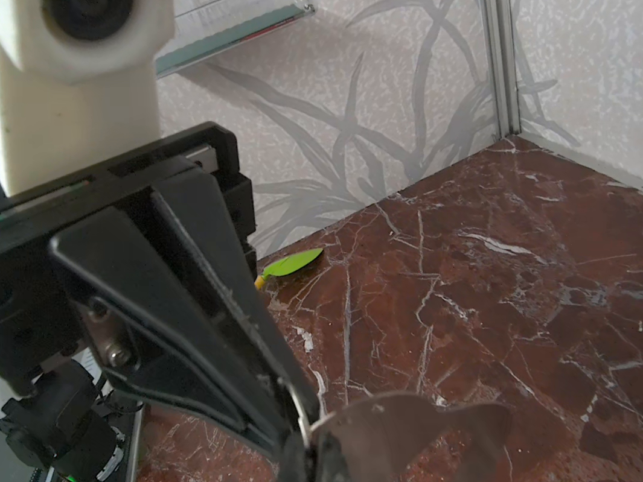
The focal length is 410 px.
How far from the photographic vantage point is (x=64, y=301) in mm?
130

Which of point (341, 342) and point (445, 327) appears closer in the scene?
point (445, 327)

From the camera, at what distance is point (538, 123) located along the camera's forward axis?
72.6cm

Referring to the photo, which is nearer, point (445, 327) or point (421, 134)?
point (445, 327)

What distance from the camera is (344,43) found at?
0.66m

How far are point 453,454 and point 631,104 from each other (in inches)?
19.01

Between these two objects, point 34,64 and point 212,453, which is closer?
point 34,64

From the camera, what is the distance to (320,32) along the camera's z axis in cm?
64.4

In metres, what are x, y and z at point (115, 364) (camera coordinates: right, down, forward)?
(-0.068, 0.038, 0.135)

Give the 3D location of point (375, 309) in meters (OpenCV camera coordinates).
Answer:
(0.070, 0.083, 0.543)

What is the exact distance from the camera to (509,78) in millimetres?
730

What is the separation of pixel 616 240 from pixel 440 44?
1.329ft

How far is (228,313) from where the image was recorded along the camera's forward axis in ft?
0.37

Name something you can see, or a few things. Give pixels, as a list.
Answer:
- dark tail-shaped metal fob (401,438)

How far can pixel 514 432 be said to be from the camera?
14.92 inches

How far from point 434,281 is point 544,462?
23.0 cm

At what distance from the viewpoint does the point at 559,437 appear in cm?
36.4

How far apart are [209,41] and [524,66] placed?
1.731ft
